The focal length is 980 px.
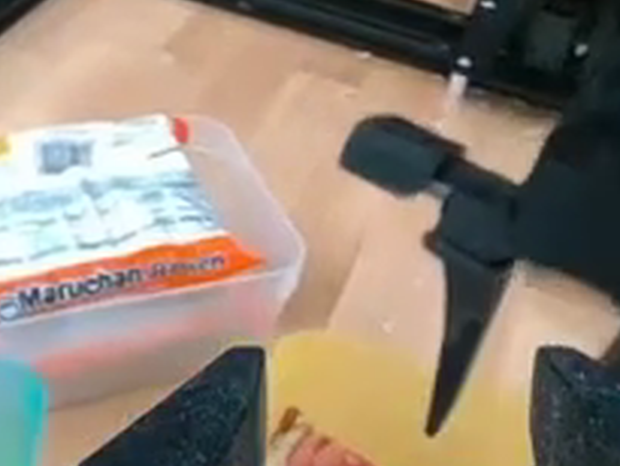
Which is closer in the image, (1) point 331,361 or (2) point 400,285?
(1) point 331,361

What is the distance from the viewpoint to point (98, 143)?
1.578 ft

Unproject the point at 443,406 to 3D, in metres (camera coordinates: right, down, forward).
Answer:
(0.050, 0.065, 0.370)

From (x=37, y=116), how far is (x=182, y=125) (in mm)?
125

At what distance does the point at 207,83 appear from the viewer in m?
0.673

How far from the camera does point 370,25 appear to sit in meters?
0.749

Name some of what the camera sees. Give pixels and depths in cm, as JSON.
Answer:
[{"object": "red-and-white packet", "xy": [71, 219], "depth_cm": 43.6}]

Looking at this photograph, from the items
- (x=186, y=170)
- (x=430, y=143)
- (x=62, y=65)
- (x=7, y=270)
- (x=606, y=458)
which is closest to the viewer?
(x=606, y=458)

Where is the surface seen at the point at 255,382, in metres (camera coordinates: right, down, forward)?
(-0.005, 0.014, 0.095)

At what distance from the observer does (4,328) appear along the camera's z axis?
0.399 metres

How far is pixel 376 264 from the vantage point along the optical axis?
563 mm

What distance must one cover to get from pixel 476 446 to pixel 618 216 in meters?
0.183

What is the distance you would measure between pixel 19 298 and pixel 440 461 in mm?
194

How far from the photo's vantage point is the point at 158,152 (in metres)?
0.482

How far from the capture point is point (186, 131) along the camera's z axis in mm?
538

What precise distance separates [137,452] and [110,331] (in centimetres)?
35.8

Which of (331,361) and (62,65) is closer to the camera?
(331,361)

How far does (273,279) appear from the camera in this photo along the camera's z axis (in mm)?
452
